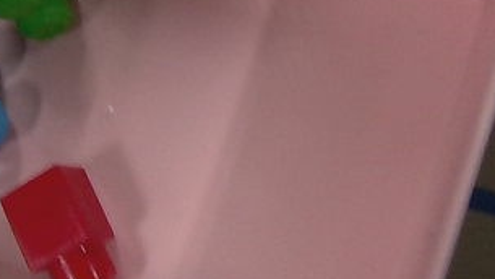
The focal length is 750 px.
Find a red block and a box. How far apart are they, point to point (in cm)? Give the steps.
Red block: pixel (55, 216), depth ≈ 32.5 cm
Box: pixel (271, 90), depth ≈ 35.4 cm
Difference in the image plane ≈ 10.9 cm
Depth difference = 35.4 − 32.5 = 2.9 cm
Distance = √(difference in the image plane² + depth difference²) = √(10.9² + 2.9²) = 11.3 cm
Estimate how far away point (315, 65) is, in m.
0.35
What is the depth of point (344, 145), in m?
0.34
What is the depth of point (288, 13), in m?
0.36
